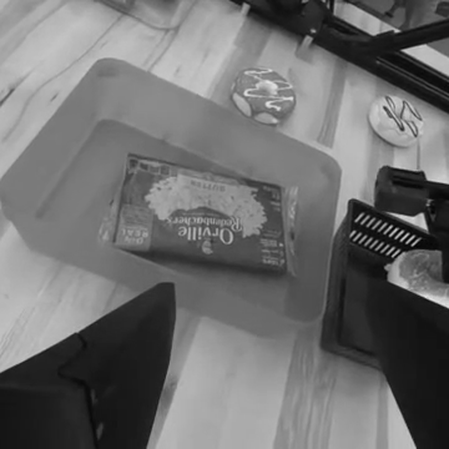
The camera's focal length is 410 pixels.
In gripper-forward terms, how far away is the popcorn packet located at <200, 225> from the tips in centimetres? Around 25.4 cm to go.
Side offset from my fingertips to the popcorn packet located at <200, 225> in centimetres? I'd say 4.7 cm to the left.
